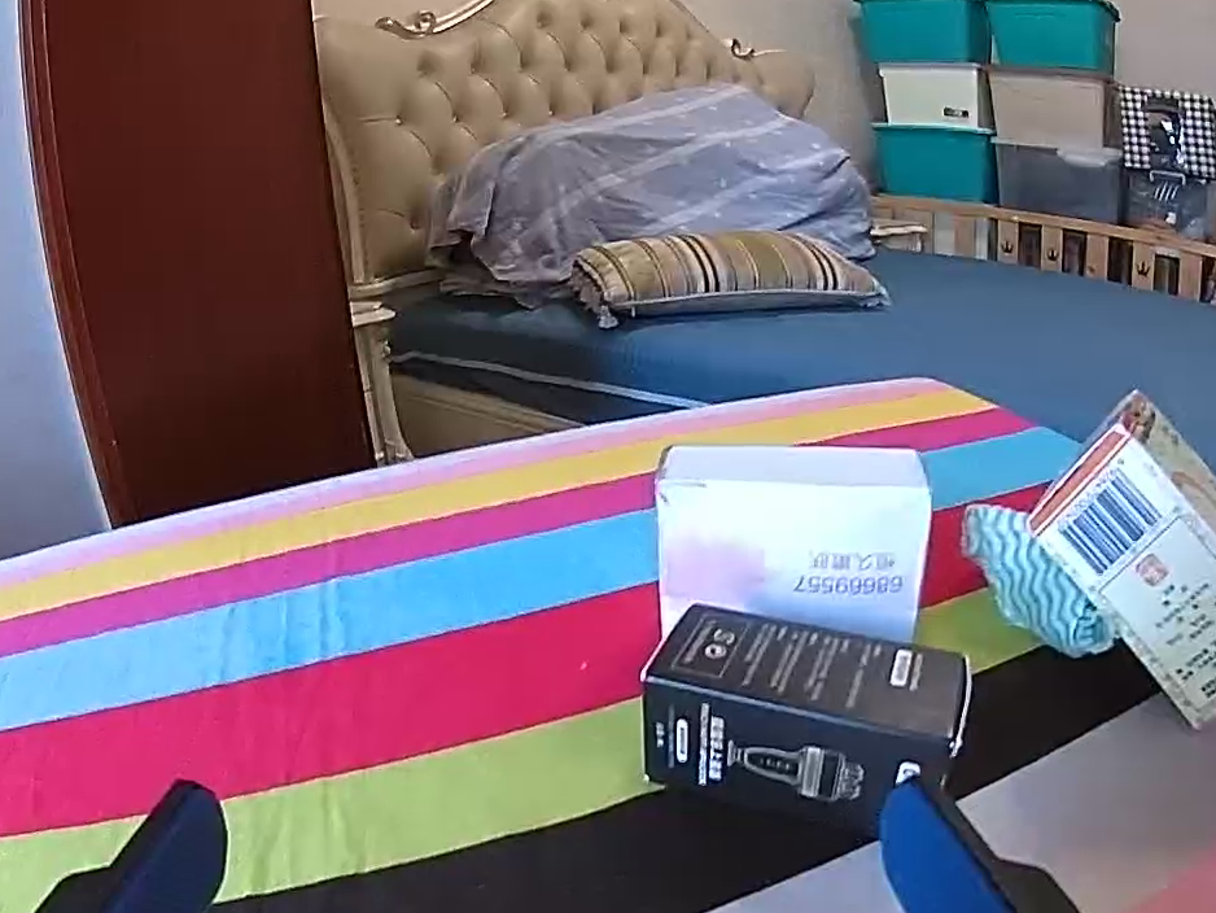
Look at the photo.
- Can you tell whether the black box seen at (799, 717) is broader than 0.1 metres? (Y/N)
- N
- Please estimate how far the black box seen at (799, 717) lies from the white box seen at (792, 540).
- 0.076 metres
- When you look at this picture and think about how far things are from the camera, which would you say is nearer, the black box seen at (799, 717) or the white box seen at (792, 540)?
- the black box
